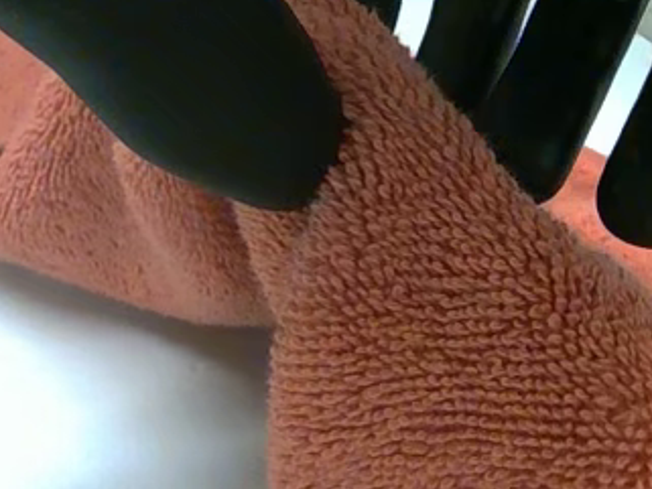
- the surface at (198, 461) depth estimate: 19.7 centimetres.
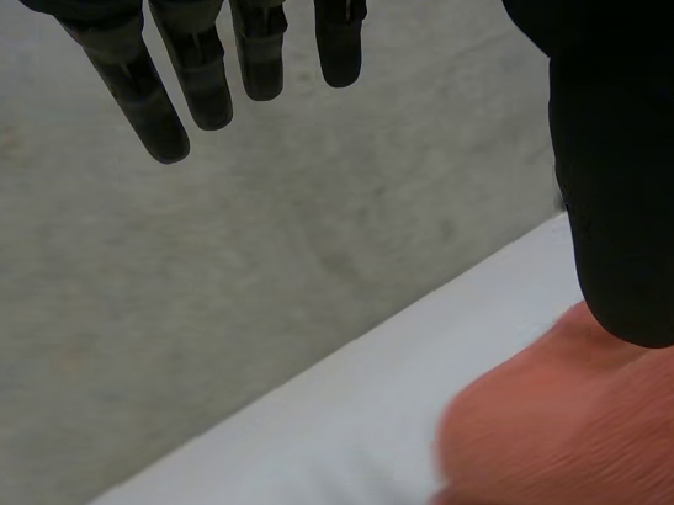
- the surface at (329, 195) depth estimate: 67.6 centimetres.
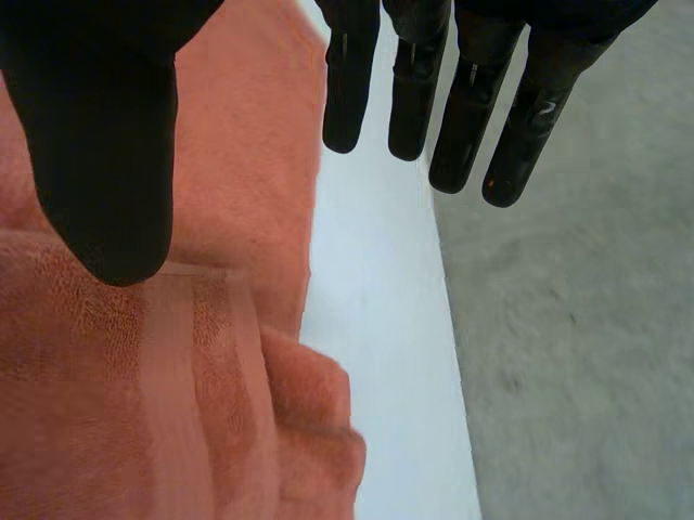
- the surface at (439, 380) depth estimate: 59.3 centimetres.
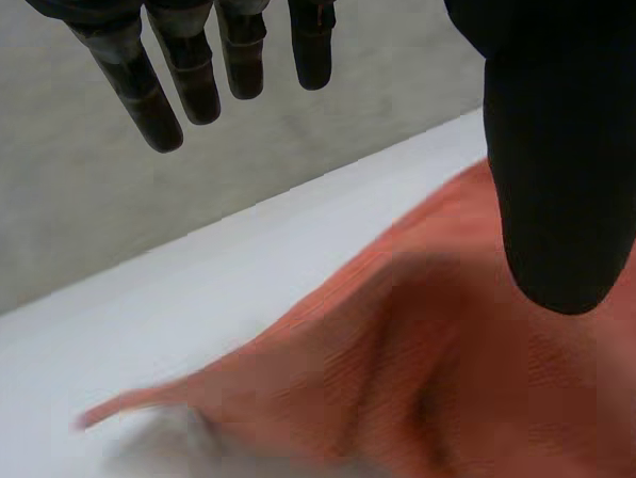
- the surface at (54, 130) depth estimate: 59.5 centimetres.
